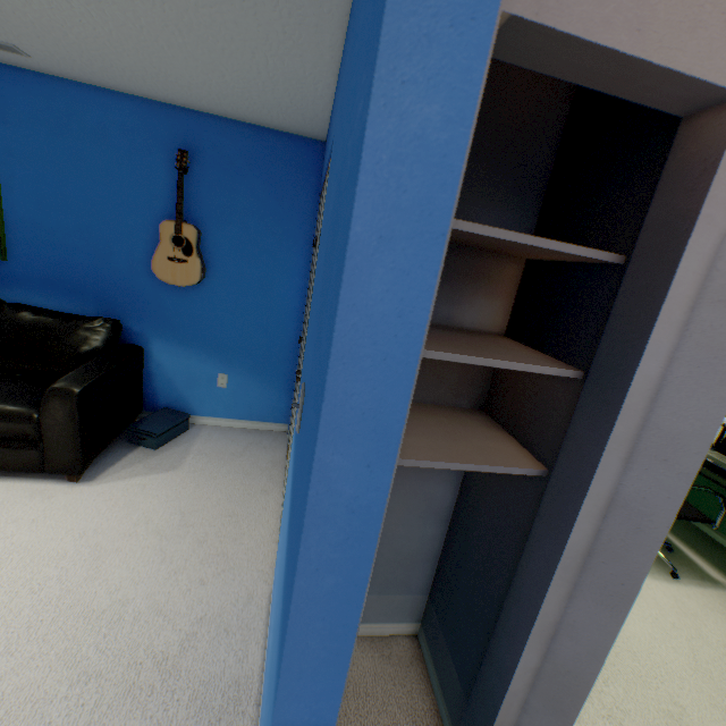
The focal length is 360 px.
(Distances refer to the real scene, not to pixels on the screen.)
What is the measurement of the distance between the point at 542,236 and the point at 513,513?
92 cm

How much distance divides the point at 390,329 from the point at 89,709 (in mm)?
1839

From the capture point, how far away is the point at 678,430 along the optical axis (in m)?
0.80

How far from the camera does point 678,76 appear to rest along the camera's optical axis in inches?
24.8

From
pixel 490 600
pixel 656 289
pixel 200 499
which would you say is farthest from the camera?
pixel 200 499

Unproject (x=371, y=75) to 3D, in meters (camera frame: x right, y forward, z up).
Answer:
(0.01, 0.42, 0.33)

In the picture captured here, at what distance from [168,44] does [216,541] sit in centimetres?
258

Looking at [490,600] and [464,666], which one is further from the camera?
[464,666]

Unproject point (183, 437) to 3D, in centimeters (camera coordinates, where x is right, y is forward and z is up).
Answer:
(-153, 308, -63)

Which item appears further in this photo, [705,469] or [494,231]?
[705,469]

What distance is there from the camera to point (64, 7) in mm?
1566

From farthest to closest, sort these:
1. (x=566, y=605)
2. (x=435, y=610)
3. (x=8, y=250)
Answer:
(x=8, y=250) > (x=435, y=610) > (x=566, y=605)

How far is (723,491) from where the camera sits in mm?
3010

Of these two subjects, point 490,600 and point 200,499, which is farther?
point 200,499

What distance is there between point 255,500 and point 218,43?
2.53 m

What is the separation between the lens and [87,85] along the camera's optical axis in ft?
8.18

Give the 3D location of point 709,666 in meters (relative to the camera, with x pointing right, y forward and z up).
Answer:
(1.81, 1.90, -1.59)

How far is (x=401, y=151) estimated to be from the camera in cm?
41

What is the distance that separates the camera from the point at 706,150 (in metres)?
0.70

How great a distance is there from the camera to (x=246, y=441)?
319 cm

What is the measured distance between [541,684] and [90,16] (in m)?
3.05

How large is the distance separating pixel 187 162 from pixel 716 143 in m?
3.03

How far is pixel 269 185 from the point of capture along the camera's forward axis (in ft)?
9.32
